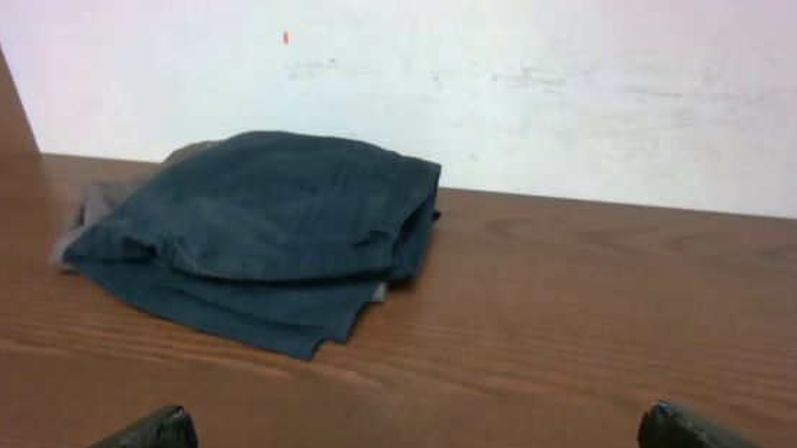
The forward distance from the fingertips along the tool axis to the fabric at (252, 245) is 28 centimetres.
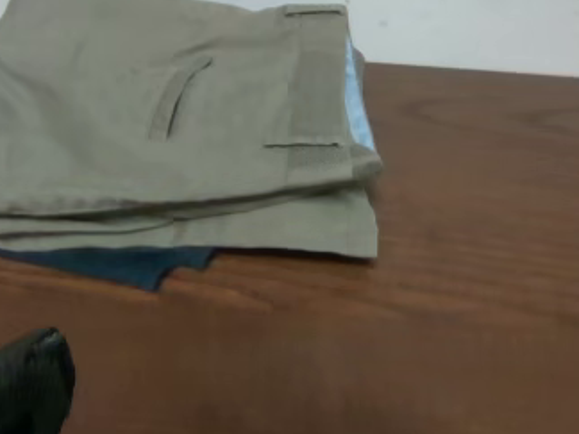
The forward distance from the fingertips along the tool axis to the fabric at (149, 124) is 25 centimetres.
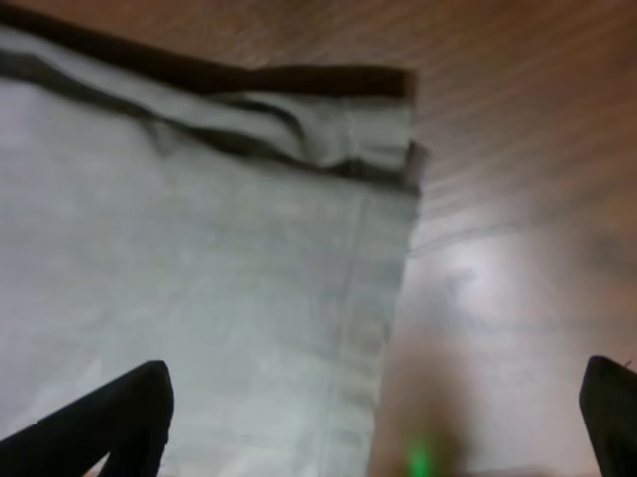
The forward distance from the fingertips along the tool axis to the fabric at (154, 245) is 10 centimetres.
